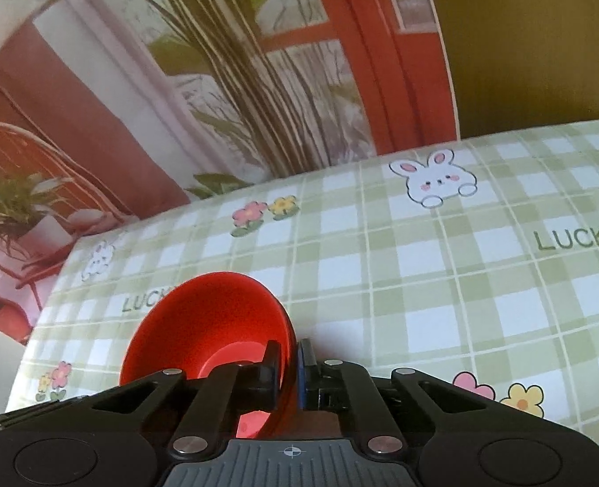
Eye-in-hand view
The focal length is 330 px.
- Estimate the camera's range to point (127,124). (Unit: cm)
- 36.7 centimeters
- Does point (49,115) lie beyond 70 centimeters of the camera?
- No
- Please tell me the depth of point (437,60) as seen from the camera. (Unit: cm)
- 29.4 centimeters
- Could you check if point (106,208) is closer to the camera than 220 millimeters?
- No
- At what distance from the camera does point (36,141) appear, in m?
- 0.348 meters
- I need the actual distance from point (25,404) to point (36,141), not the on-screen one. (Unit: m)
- 0.367 meters
